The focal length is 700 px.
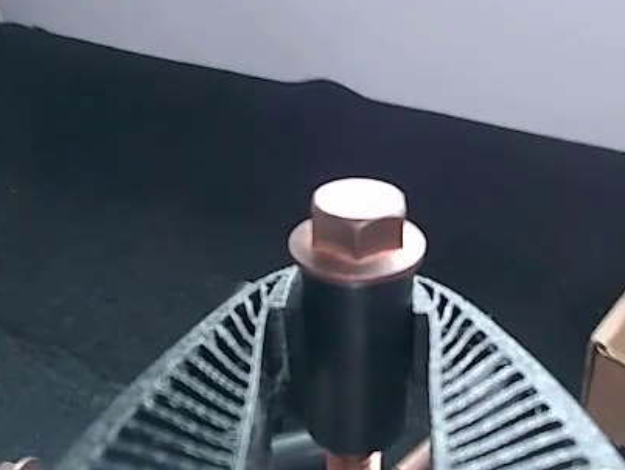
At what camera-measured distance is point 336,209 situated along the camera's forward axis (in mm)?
116

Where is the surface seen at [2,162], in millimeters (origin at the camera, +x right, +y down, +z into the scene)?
(-228, -54, 542)

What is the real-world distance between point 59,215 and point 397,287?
39.3 centimetres

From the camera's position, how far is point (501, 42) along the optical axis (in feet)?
1.593

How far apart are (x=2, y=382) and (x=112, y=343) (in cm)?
4.9

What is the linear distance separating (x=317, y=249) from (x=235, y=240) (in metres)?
0.308

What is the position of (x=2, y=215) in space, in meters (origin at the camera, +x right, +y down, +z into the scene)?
(-0.198, -0.013, 0.474)

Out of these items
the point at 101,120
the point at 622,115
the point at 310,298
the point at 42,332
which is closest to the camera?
the point at 310,298

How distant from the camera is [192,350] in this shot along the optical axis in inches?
4.34

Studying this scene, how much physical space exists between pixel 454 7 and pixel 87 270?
0.991 ft

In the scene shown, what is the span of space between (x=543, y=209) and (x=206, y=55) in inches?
14.22

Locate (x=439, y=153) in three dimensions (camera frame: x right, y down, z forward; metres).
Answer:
(0.091, -0.058, 0.499)

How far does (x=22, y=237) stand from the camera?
0.449m

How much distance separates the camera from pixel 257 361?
0.108m

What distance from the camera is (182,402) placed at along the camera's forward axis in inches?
3.95

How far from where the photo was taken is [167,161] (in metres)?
0.524

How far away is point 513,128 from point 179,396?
1.510ft

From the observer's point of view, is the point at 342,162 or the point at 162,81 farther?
the point at 162,81

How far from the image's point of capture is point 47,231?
0.452 m

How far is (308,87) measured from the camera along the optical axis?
2.019ft

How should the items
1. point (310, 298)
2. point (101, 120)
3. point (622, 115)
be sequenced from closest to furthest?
point (310, 298)
point (622, 115)
point (101, 120)

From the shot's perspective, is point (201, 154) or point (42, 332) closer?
point (42, 332)

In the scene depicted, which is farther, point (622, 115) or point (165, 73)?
point (165, 73)
